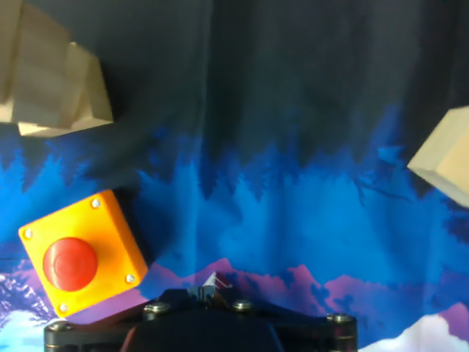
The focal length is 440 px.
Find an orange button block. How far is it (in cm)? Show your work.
Pixel: (83, 252)
Edge pixels: (64, 208), (105, 299)
Span in the image = √((105 − 64)² + (299 − 208)²) = 100 px
Physical span ≈ 7.8 cm
Distance from the camera = focal length × physical span / span in the image = 440 × 7.8 / 100 = 34.3 cm
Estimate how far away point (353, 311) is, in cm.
39.8
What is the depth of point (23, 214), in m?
0.411
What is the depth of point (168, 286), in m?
0.405
